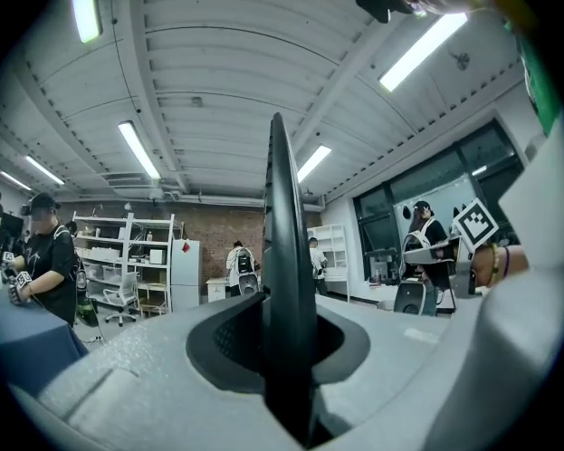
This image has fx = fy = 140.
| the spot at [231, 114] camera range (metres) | 1.40 |
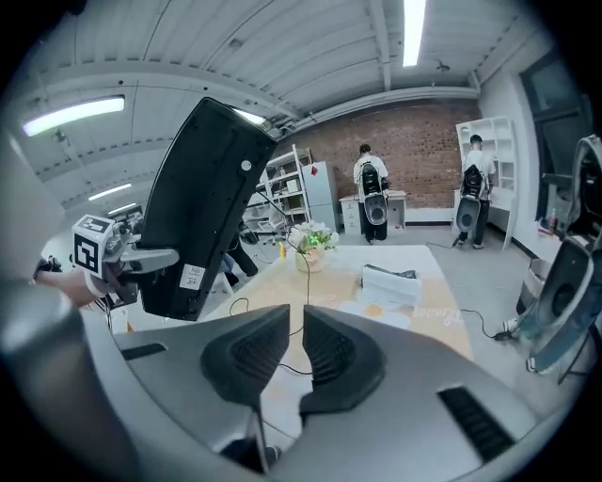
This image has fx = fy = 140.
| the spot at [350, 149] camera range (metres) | 2.67 |
